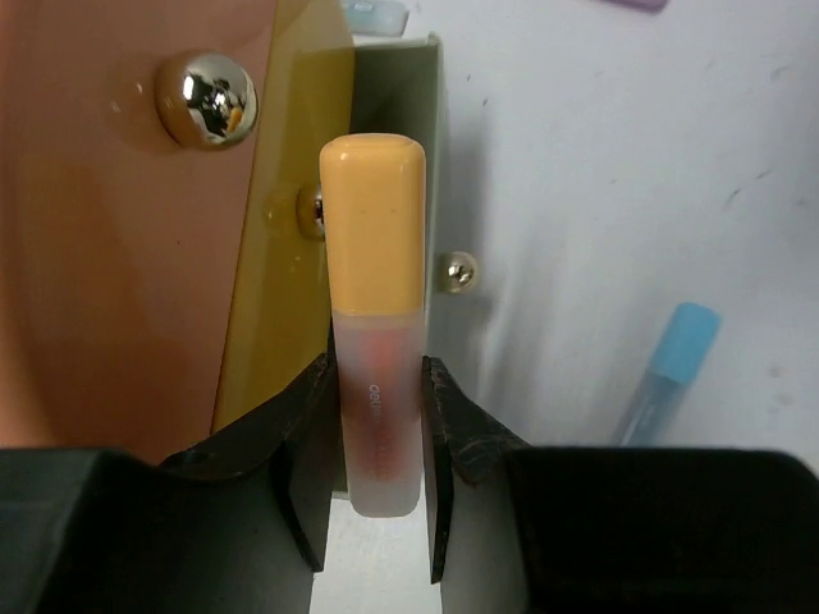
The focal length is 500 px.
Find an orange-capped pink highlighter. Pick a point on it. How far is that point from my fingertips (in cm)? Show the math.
Where the fingertips would meet: pixel (381, 368), depth ≈ 14.9 cm
Orange-capped pink highlighter: pixel (374, 179), depth ≈ 11.1 cm
Ahead = object depth - fingertip depth = 11.1 - 14.9 = -3.8 cm
Right of the fingertips ≈ 0.0 cm
Down from the fingertips ≈ -4.6 cm
Straight-line distance = √(ahead² + right² + down²) = √((-3.8)² + 0.0² + (-4.6)²) = 6.0 cm
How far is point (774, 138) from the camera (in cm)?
29.4
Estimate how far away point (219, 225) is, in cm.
14.1
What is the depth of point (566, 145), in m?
0.317
